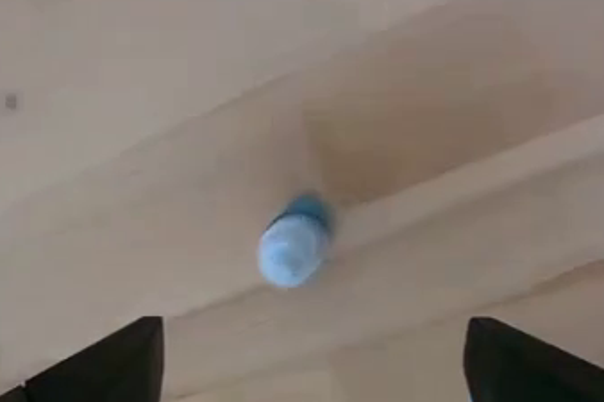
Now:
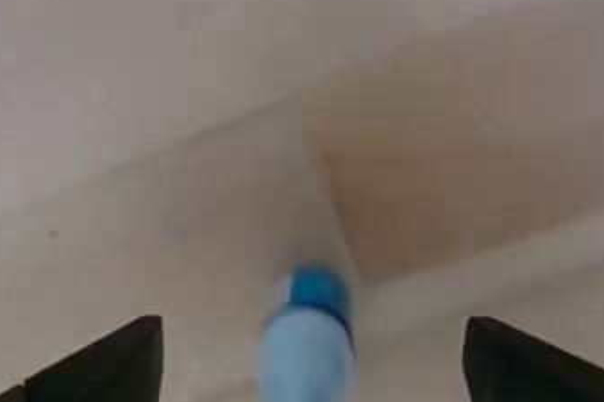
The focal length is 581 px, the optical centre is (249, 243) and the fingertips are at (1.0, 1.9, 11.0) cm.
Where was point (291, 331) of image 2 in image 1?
[282, 229]
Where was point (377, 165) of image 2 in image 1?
[347, 121]
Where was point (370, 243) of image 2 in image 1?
[344, 176]
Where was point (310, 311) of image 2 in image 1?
[296, 216]
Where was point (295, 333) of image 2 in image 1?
[284, 229]
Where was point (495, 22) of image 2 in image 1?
[425, 18]
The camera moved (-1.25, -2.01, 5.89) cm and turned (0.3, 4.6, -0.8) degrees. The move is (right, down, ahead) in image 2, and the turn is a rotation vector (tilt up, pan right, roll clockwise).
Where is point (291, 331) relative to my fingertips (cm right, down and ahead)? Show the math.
In image 1: (282, 229)
Lens distortion: small
Without the rotation = (282, 229) rotated by (-0.3, -4.6, 0.8) degrees = (235, 232)
Disparity in y = 232 − 331 = -99 px
Pixels from centre = 232 − 243 = -11 px
Depth = (focal length × move down − pixels from centre × move ahead) / disparity = (581 × (-2.01) − (-11) × 5.89) / (-99) = (-1167.81 − (-64.79)) / (-99) = -1103.02 / (-99) = 11.1 cm
Right of the camera = (x − centre x) × depth / focal length = (291 − 249) × 11.1 / 581 = 0.8 cm
Down from the camera = (y − centre y) × depth / focal length = (331 − 243) × 11.1 / 581 = 1.7 cm
From the fingertips = (right, down, depth) − fingertips = (0.8, 1.7, 11.1) − (1.0, 1.9, 11.0) = (-0.2, -0.2, 0.1) cm
Would the fingertips close on that exact spot? yes
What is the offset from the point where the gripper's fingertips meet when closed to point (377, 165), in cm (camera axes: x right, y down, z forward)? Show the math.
In image 1: (347, 121)
Lens distortion: small
Without the rotation = (347, 121) rotated by (-0.3, -4.6, 0.8) degrees = (301, 126)
Disparity in x = 301 − 377 = -76 px
Pixels from centre = 301 − 249 = 52 px
Depth = (focal length × move right − pixels from centre × move ahead) / disparity = (581 × (-1.25) − 52 × 5.89) / (-76) = (-726.25 − 306.28) / (-76) = -1032.53 / (-76) = 13.6 cm
Right of the camera = (x − centre x) × depth / focal length = (377 − 249) × 13.6 / 581 = 3.0 cm
Down from the camera = (y − centre y) × depth / focal length = (165 − 243) × 13.6 / 581 = -1.8 cm
From the fingertips = (right, down, depth) − fingertips = (3.0, -1.8, 13.6) − (1.0, 1.9, 11.0) = (2.0, -3.7, 2.6) cm
Would the fingertips close on that exact spot? no
